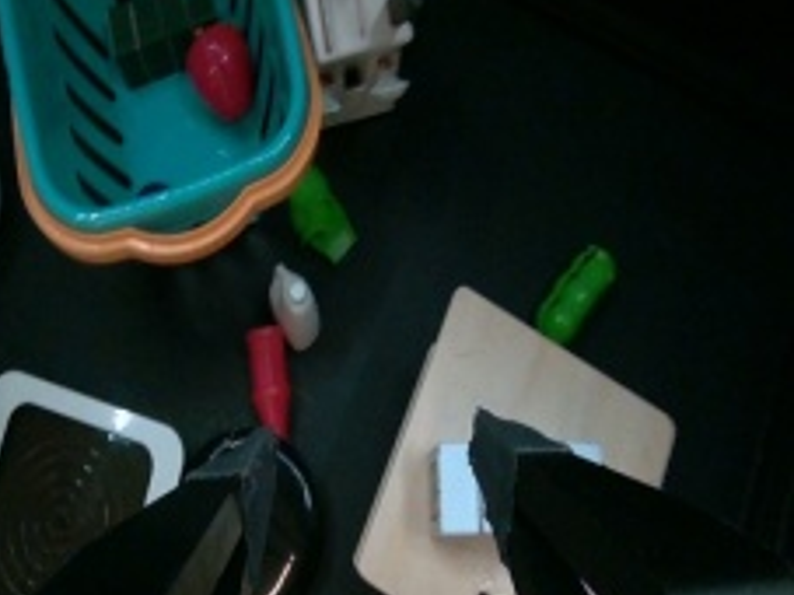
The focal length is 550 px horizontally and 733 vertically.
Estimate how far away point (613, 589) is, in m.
0.085
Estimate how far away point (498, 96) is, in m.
0.503
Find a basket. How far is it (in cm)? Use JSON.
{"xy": [103, 159], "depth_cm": 44.2}
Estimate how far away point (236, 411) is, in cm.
44.9
